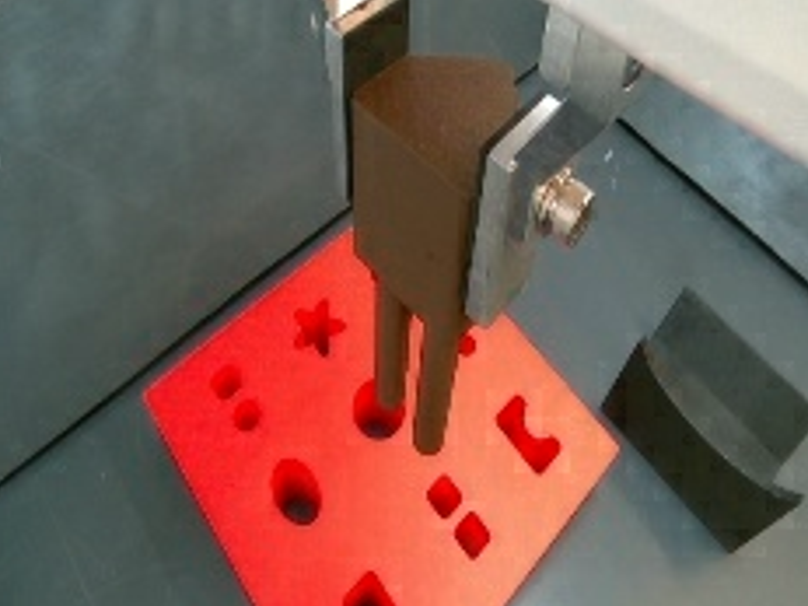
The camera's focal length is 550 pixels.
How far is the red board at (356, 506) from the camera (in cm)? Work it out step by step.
Actual size ≈ 22.7 cm
Edge pixels: (249, 592), (540, 361)
Size in pixels = √((540 − 249)² + (592 − 361)²) = 372 px
Depth = focal length × actual size / size in pixels = 550 × 22.7 / 372 = 33.6 cm
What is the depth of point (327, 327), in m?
0.419
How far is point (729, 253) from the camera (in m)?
0.523
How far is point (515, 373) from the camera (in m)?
0.392
